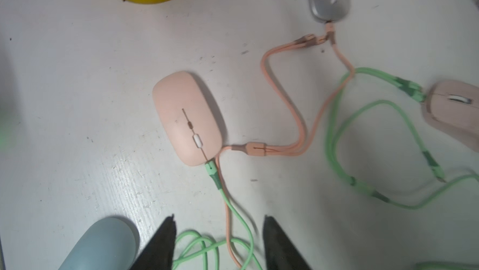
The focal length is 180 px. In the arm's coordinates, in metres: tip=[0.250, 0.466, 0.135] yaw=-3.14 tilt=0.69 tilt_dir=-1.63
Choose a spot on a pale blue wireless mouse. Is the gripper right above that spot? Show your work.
Pale blue wireless mouse: at (99, 260)
Spot straight below the gripper: (214, 192)
Offset right in the image ≈ -0.110 m
Offset up in the image ≈ -0.055 m
Image right, in the arm's axes = (cos(yaw), sin(yaw)) = (cos(-3.14), sin(-3.14)) = (-1.000, -0.002)
Image up, in the arm's axes = (-sin(yaw), cos(yaw)) = (0.002, -1.000)
Move = offset right × image right + offset up × image up = -0.110 × (-1.000, -0.002) + (-0.055) × (0.002, -1.000) = (0.110, 0.055) m
Target = tip + move = (0.250, 0.466) + (0.110, 0.055) = (0.360, 0.521) m
Length of the move = √(0.110² + 0.055²) = 0.123 m
Lined up (within 0.02 m)? 0.123 ≥ 0.02, so no
